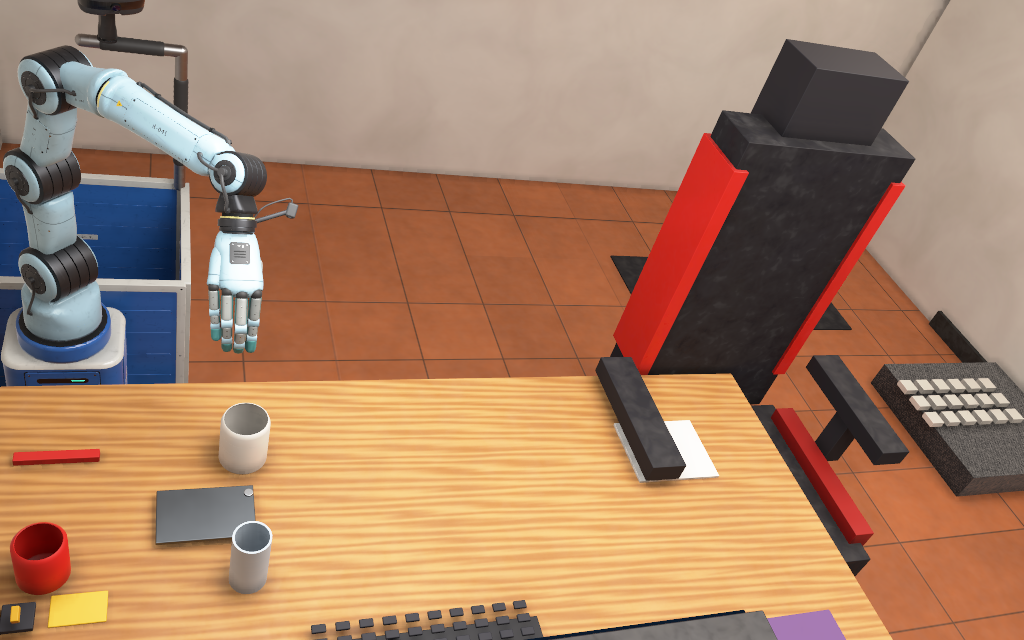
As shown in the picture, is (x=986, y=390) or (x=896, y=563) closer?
(x=896, y=563)

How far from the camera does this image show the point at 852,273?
4552 mm

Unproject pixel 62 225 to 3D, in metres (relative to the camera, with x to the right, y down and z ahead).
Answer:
(-0.952, -0.200, 1.846)

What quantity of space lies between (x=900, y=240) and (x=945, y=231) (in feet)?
0.935

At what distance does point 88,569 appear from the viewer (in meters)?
1.551

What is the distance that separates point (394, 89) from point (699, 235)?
7.223 ft

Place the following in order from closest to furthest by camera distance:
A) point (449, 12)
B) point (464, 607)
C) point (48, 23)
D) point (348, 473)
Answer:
point (464, 607) → point (348, 473) → point (48, 23) → point (449, 12)

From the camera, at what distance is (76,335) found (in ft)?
6.553

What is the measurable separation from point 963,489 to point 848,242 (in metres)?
1.721

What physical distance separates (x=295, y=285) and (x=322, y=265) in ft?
0.570

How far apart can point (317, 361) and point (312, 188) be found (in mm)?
1088

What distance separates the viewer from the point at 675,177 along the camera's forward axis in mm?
4661

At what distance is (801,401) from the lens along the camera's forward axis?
364.0 centimetres

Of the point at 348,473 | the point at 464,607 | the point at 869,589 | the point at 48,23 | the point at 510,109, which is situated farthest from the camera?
the point at 510,109

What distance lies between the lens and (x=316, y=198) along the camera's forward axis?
150.88 inches

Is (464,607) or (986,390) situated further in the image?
(986,390)

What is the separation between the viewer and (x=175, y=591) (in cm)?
156.2

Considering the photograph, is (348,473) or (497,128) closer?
(348,473)

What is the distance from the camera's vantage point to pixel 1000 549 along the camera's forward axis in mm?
3280

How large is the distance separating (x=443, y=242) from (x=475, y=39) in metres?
0.896

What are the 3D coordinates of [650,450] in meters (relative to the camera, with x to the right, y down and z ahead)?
(0.323, 0.305, 2.036)

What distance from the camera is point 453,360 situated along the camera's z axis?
3285mm

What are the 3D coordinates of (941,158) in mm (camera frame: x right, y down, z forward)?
(2131, -801, 4325)
